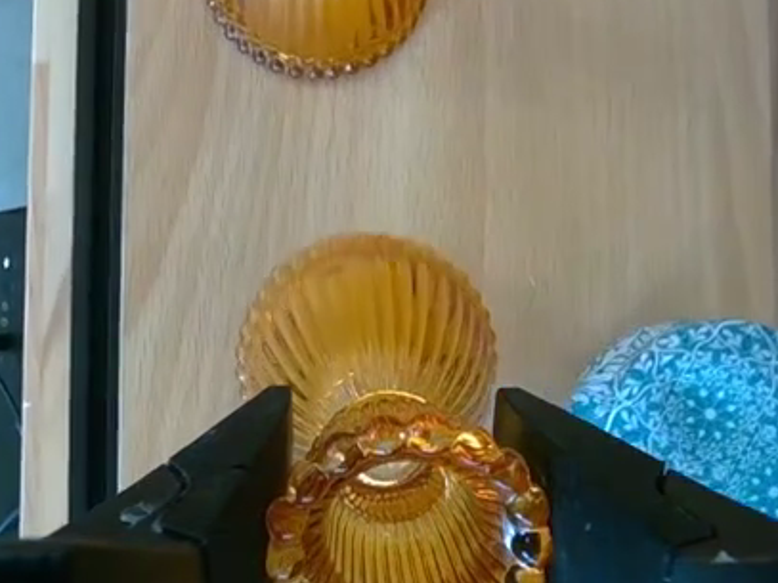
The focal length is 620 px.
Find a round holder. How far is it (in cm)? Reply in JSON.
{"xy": [713, 392], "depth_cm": 13.6}
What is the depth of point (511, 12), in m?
0.178
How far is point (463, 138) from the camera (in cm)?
17.6
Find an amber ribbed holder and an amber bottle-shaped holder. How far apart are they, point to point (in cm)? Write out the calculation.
Amber ribbed holder: pixel (314, 21), depth ~ 16.9 cm
Amber bottle-shaped holder: pixel (408, 553), depth ~ 8.8 cm
Offset in the image plane ~ 11.7 cm
Depth offset = 16.9 - 8.8 = 8.1 cm
Distance = sqrt(offset in the image plane**2 + depth offset**2) = sqrt(11.7**2 + 8.1**2) = 14.2 cm
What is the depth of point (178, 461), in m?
0.078
